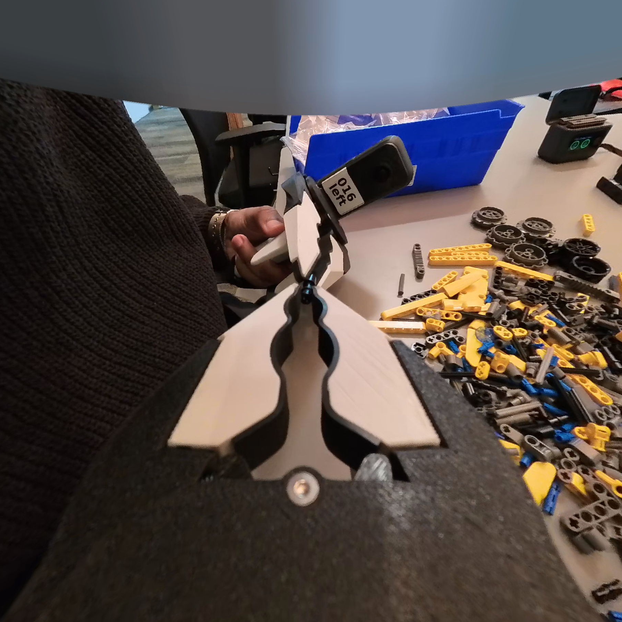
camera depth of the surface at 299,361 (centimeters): 24.8
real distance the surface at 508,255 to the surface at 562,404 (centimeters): 17.5
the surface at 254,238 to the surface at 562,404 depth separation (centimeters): 6.9
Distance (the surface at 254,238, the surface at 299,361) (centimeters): 12.5
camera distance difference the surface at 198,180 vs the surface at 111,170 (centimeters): 220.9
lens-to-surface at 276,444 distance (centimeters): 7.2
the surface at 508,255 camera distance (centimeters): 31.0
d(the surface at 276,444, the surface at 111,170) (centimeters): 19.6
